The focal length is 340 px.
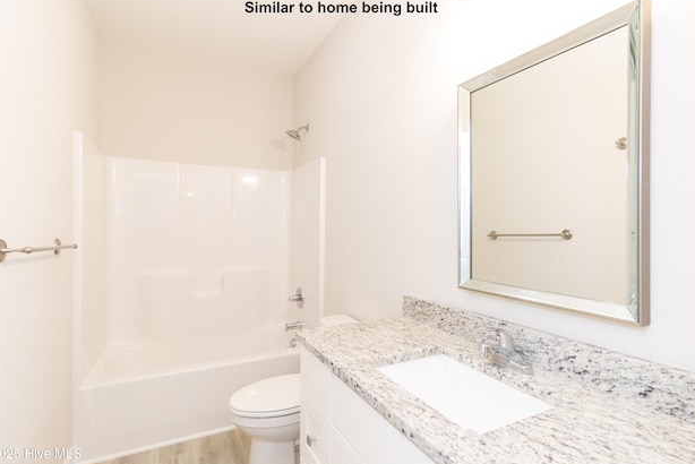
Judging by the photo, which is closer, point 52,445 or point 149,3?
point 52,445

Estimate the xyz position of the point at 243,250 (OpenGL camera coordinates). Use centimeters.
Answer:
(-90, -16, -292)

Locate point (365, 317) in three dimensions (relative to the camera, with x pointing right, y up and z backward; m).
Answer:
(0.10, -0.47, -1.86)

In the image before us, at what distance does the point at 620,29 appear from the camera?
81cm

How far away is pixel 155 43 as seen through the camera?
2.45m

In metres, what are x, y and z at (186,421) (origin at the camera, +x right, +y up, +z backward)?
(-0.97, -1.14, -2.00)

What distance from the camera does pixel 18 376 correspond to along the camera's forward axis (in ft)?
3.66

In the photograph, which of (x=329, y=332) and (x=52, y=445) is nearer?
(x=329, y=332)

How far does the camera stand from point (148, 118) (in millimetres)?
2570

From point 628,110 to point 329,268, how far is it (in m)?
1.76

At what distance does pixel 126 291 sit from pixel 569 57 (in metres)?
2.90

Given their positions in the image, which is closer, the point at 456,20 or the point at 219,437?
the point at 456,20

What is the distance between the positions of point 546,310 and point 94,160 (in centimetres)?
256

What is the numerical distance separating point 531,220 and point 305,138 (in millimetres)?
2047

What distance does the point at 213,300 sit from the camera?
2785mm

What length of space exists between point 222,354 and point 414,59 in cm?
254

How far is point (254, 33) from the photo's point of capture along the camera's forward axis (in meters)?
2.32

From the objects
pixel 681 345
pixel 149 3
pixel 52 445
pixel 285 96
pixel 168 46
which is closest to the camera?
pixel 681 345

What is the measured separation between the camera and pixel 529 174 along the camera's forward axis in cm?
105

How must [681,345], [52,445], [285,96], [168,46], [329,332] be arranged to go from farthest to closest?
[285,96], [168,46], [52,445], [329,332], [681,345]

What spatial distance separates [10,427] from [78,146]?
136cm

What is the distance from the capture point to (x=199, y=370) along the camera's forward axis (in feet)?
6.66

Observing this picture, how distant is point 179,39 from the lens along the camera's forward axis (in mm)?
2385
